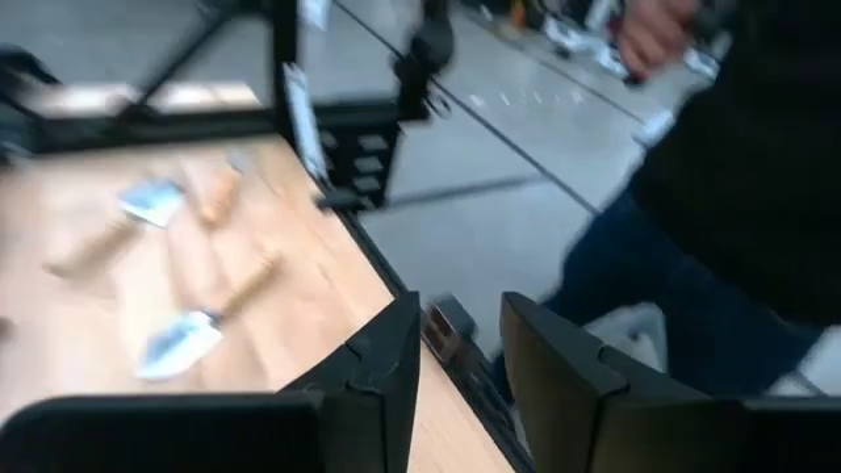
### Robot, is the pale wooden handle near (258,277) under 60 centimetres from your finger tips?
A) Yes B) No
A

### Looking through the wrist camera, do I go up or down to face the trowel near (181,343) head-on?
A) down B) up
A

### What is the distance between the camera and the trowel near (181,343)?
A) 36.5 centimetres B) 55.0 centimetres
A

### how much to nudge the hand left or right for the trowel near (181,343)
A) left by 22.0 centimetres B) right by 22.0 centimetres
A

